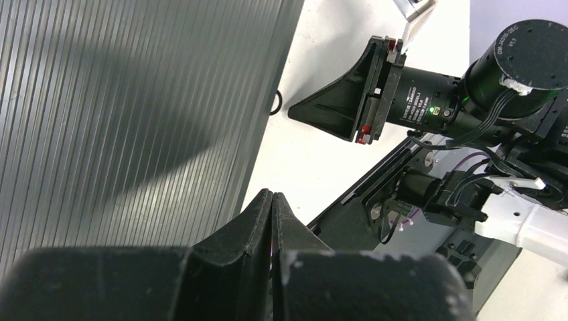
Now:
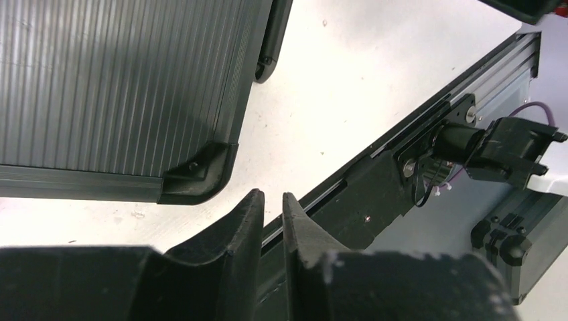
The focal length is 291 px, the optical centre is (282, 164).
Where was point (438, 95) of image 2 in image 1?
[399, 146]
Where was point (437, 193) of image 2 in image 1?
[401, 229]
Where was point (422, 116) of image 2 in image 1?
[386, 165]
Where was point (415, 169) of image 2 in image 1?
[381, 212]
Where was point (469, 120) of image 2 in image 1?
[427, 164]
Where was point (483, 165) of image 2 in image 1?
[439, 211]
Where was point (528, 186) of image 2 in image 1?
[475, 231]
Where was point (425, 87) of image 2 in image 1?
[389, 141]
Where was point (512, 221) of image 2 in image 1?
[465, 248]
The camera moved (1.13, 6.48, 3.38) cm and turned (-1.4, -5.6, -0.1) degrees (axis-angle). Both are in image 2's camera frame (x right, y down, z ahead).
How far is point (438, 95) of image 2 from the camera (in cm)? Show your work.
Match in image 1: (399, 146)
Lens distortion: small
Corrected for the turn = (399, 146) rotated by (1.4, 5.6, 0.1) degrees = (434, 138)
Disparity in y = 138 - 95 = 43 px
Pixels from centre = 138 - 164 = -26 px
Depth = (focal length * move down - pixels from centre * move ahead) / disparity = (291 * 6.48 - (-26) * 3.38) / 43 = (1885.68 - (-87.88)) / 43 = 1973.56 / 43 = 45.9 cm
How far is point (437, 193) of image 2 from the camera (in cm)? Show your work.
Match in image 1: (401, 229)
Lens distortion: small
Corrected for the turn = (401, 229) rotated by (1.4, 5.6, 0.1) degrees = (435, 225)
Disparity in y = 225 - 193 = 32 px
Pixels from centre = 225 - 164 = 61 px
Depth = (focal length * move down - pixels from centre * move ahead) / disparity = (291 * 6.48 - 61 * 3.38) / 32 = (1885.68 - 206.18) / 32 = 1679.5 / 32 = 52.5 cm
